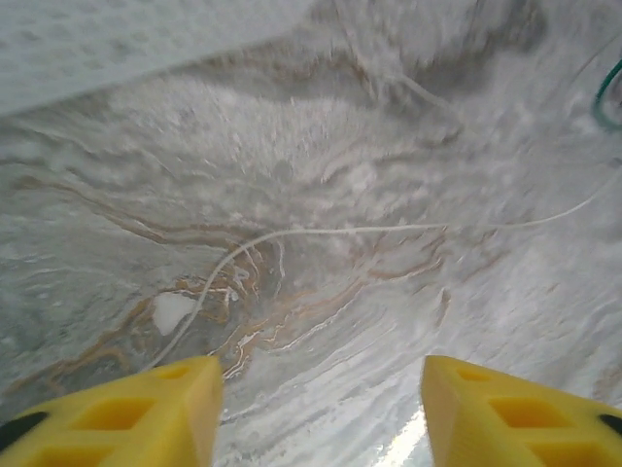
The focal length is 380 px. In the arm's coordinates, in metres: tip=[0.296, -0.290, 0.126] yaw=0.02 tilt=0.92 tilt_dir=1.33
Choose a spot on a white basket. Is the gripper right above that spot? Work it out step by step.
White basket: pixel (63, 48)
Where the gripper would land: (254, 392)
Offset right in the image: about -0.115 m
Offset up in the image: about 0.162 m
Image right, in the arm's axes = (cos(yaw), sin(yaw)) = (cos(0.02), sin(0.02)) = (1.000, 0.020)
Image up, in the arm's axes = (-sin(yaw), cos(yaw)) = (-0.020, 1.000)
Move = offset right * image right + offset up * image up = -0.115 * (1.000, 0.020) + 0.162 * (-0.020, 1.000) = (-0.118, 0.160) m
New position = tip + move = (0.296, -0.290) + (-0.118, 0.160) = (0.178, -0.130) m
Distance to move = sqrt((-0.118)^2 + 0.160^2) = 0.199 m
Lined up (within 0.02 m)? 0.199 >= 0.02, so no
